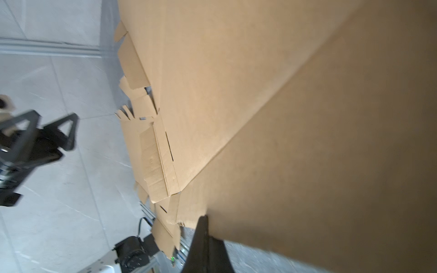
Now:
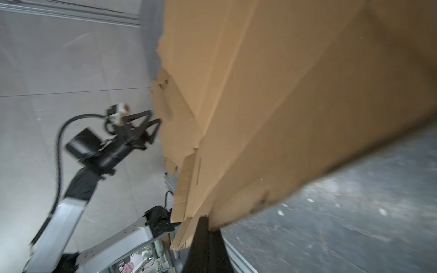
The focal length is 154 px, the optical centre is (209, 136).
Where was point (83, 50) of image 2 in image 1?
[41, 83]
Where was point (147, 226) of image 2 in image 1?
[118, 264]
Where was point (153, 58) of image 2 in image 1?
[116, 83]
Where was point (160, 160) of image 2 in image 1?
[135, 186]
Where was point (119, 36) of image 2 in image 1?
[81, 67]
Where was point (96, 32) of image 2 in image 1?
[56, 65]
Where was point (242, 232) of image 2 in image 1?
hidden
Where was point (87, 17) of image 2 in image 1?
[44, 51]
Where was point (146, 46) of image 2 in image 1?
[109, 74]
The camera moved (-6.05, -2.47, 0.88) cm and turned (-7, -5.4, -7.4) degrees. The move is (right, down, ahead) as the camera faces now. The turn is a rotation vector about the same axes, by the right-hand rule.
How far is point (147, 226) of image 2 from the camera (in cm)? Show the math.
Match in image 1: (118, 264)
Lens distortion: small, but non-square pixels can throw off triangulation
Depth ~ 49.9 cm
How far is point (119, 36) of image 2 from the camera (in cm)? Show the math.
Match in image 1: (81, 67)
Lens distortion: small, but non-square pixels can throw off triangulation
Depth ~ 69.3 cm
